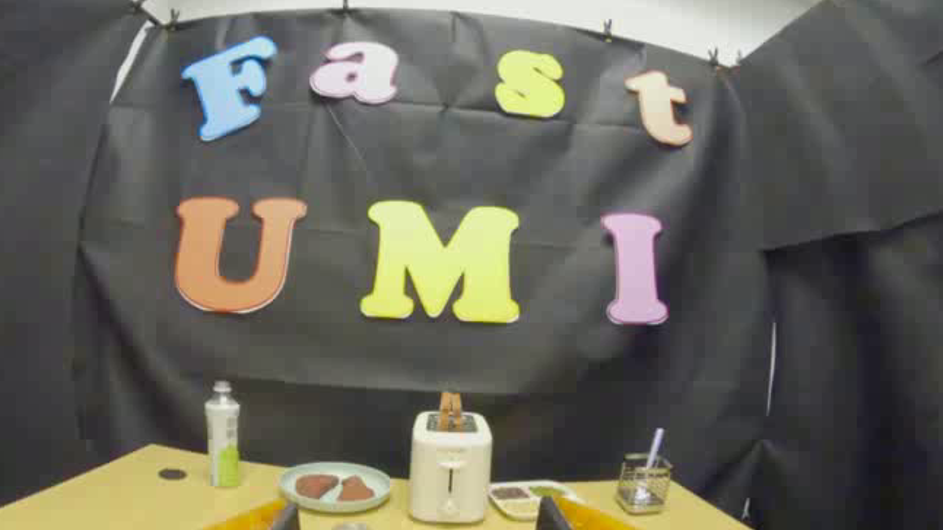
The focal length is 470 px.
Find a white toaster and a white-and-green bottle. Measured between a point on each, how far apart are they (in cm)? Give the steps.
White toaster: pixel (450, 467), depth ≈ 66.8 cm
White-and-green bottle: pixel (224, 435), depth ≈ 70.7 cm
Difference in the image plane ≈ 37.1 cm
Depth difference = 70.7 − 66.8 = 3.9 cm
Straight-line distance = √(difference in the image plane² + depth difference²) = √(37.1² + 3.9²) = 37.3 cm
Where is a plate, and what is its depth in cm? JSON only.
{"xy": [335, 488], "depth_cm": 74.7}
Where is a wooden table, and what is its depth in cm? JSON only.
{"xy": [63, 523], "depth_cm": 42.5}
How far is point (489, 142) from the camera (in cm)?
104.6
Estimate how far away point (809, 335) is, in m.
0.862
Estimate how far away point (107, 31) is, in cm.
82.3
